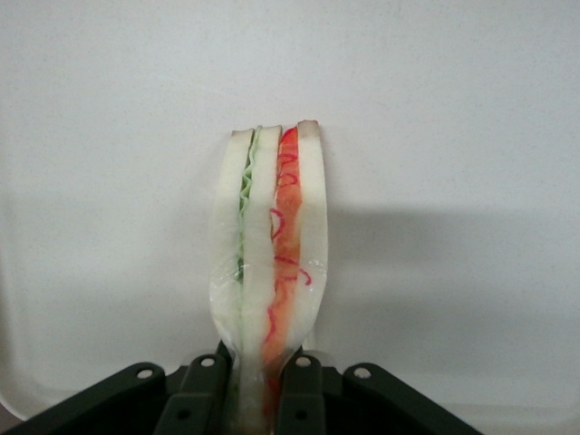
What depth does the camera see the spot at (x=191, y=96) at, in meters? 0.189
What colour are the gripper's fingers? The gripper's fingers are black.
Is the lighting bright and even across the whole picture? No, the lighting is rather dim and uneven, with a soft shadow on the right side.
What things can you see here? I can see a wrapped sandwich, a pair of black gripper fingers and a pale tray-like surface.
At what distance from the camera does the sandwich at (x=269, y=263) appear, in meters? 0.133
